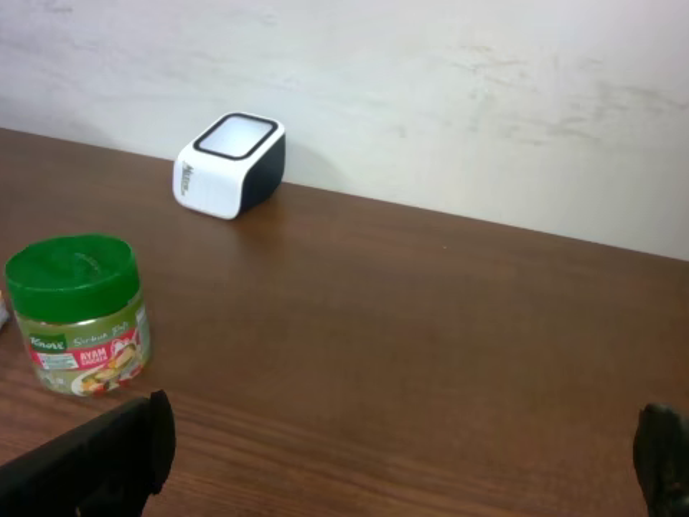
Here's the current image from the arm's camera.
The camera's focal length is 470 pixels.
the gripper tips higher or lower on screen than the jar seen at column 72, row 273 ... Lower
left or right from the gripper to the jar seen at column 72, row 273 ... Left
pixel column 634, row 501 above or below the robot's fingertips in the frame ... Below
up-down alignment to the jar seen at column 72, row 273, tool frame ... Down by 49 mm
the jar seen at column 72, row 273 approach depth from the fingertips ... 166 mm
